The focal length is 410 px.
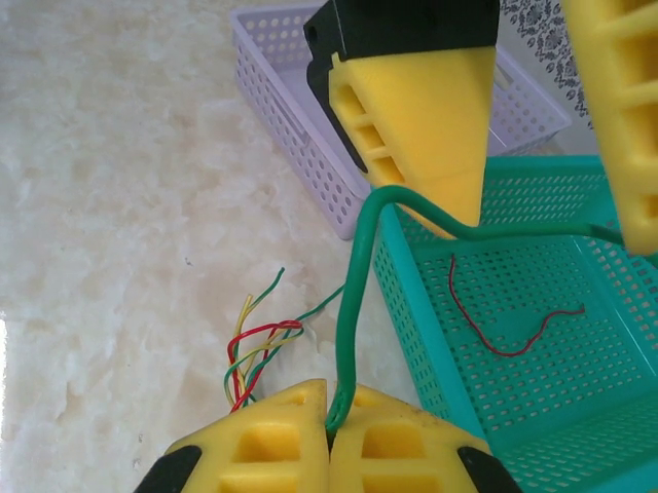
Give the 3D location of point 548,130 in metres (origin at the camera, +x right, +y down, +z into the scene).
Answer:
(0.253, -0.138, 0.462)

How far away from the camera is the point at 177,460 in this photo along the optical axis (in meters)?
0.061

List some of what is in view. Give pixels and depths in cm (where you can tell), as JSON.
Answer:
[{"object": "teal basket", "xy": [432, 339], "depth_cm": 25.5}, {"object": "green cable", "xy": [355, 298]}, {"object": "single red cable", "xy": [507, 354]}]

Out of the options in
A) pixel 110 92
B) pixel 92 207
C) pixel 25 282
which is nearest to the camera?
pixel 25 282

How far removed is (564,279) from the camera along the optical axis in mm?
460

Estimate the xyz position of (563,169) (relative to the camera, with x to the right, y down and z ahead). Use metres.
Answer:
(0.231, -0.080, 0.395)

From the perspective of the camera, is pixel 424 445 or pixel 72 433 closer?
pixel 424 445

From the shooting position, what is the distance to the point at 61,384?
0.898 ft

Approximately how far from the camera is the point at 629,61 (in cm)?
6.1

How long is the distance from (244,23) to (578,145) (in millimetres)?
502

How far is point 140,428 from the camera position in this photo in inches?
10.81

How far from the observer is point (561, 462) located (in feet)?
0.930

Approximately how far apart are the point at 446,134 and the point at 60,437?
11.66 inches

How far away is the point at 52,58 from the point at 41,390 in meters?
0.336

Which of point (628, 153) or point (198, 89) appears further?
point (198, 89)

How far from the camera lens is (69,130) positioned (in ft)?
1.225

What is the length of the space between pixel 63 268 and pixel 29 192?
0.079 metres

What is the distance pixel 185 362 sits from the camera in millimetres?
304
